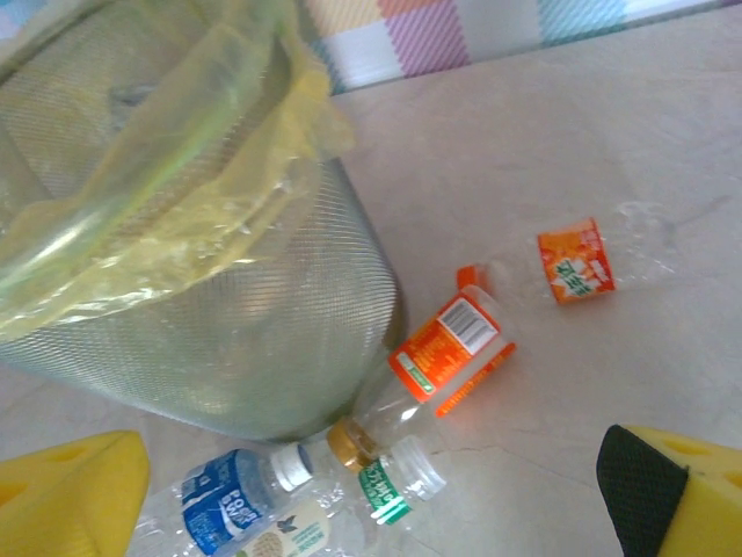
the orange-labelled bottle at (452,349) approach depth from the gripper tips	192 mm.
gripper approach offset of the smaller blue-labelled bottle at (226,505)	148 mm.
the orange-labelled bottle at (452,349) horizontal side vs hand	Right.
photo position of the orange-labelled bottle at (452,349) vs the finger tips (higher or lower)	Higher.
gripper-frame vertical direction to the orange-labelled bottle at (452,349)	Down.
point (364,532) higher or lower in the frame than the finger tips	Lower.
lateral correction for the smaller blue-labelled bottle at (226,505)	Left.
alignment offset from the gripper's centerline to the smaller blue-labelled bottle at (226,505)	100 mm left; 211 mm down.
